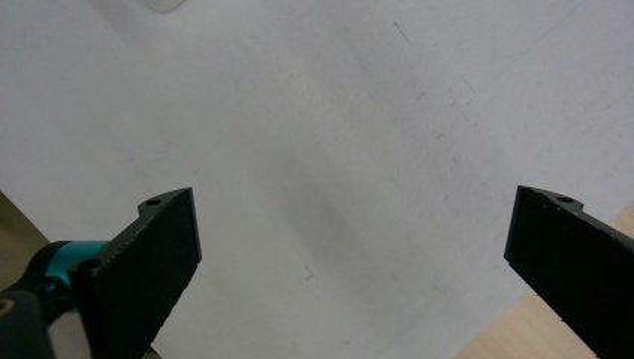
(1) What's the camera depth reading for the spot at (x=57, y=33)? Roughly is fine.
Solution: 18 cm.
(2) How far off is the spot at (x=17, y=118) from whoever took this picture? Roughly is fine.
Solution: 18 cm.
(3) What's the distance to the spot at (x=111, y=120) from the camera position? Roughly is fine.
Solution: 18 cm.
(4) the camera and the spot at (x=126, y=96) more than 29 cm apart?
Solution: Nope.
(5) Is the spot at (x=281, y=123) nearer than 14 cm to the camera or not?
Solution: Nope.
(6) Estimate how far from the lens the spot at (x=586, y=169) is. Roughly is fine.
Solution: 21 cm.
